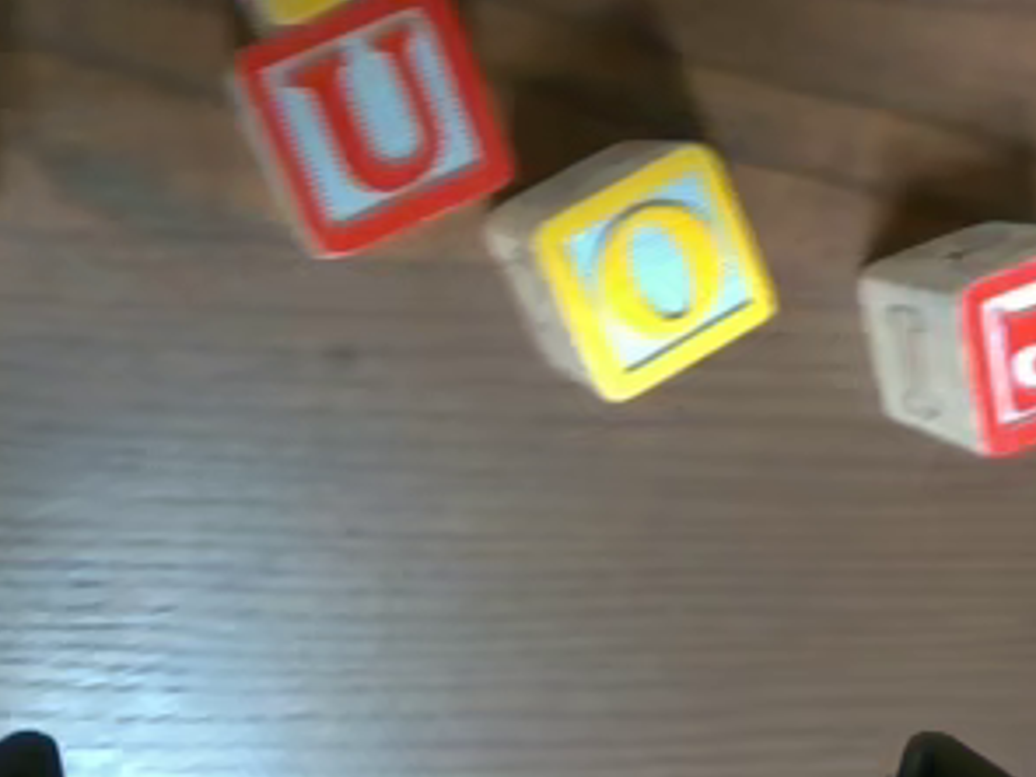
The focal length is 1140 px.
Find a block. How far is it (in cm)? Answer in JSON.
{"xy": [624, 250], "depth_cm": 16.4}
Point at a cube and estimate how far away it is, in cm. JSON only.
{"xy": [992, 302], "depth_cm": 17.9}
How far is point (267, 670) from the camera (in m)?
0.198
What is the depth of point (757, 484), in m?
0.211
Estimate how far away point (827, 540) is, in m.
0.217
